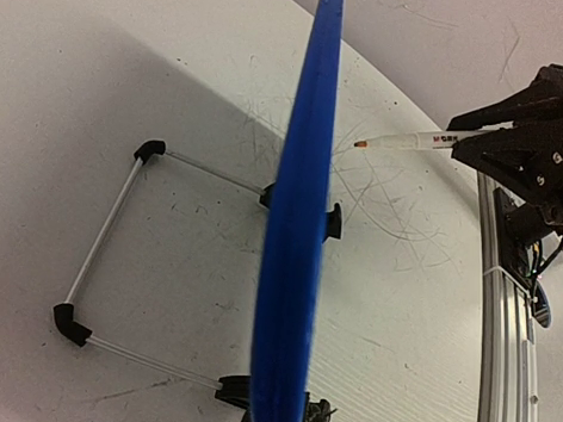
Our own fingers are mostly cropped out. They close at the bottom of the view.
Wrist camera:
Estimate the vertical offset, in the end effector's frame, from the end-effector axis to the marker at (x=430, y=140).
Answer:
Move 3.0 cm up.
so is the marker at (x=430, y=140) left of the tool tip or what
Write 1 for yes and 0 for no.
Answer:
0
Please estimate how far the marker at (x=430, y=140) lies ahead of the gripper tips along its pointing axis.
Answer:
About 15.7 cm along the axis.
